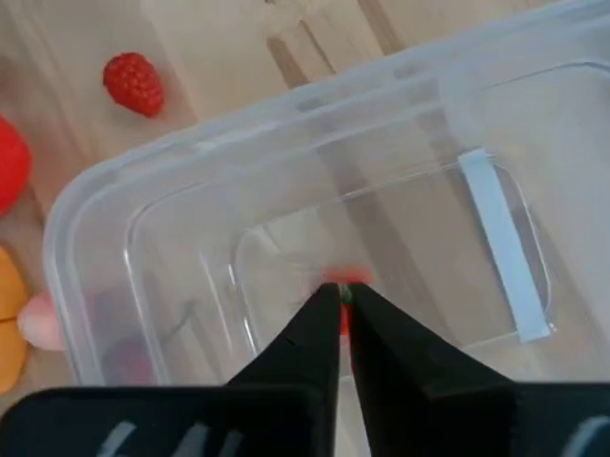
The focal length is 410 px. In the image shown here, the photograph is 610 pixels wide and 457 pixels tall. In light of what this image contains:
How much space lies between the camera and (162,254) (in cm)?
19.6

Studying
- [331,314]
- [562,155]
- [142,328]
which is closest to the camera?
[331,314]

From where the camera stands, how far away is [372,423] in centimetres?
8.1

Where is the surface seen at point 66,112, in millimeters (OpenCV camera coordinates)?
(-117, -57, 202)

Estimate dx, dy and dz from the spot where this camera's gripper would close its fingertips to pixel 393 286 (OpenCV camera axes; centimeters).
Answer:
(2.8, 0.7, 7.5)

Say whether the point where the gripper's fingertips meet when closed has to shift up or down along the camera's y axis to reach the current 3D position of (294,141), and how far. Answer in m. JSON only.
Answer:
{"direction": "up", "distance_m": 0.058}

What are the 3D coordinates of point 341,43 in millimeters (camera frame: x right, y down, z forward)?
(16, -83, 186)

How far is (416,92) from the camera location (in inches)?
7.11

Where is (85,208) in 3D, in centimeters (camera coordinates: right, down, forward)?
(-10.5, -0.9, 19.8)

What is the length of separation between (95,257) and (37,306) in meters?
0.033

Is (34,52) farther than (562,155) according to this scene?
Yes

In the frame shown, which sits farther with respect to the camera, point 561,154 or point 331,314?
point 561,154

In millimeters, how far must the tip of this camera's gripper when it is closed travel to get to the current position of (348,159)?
91

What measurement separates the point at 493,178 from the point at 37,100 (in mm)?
220

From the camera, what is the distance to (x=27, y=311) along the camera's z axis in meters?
0.189

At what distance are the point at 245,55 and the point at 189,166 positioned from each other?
0.190ft

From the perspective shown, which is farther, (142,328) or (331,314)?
(142,328)

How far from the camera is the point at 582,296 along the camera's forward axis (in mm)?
174

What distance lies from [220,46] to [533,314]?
0.185m

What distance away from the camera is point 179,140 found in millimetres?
194

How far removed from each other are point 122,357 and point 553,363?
195mm

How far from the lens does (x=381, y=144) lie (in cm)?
18.3

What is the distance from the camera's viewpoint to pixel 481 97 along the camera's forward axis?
0.176 meters

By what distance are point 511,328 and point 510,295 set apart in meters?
0.014

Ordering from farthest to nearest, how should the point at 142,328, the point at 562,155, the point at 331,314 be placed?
1. the point at 142,328
2. the point at 562,155
3. the point at 331,314

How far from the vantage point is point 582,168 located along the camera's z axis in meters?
0.174

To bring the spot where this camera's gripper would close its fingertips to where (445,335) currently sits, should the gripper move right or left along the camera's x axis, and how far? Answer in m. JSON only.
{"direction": "right", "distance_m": 0.050}
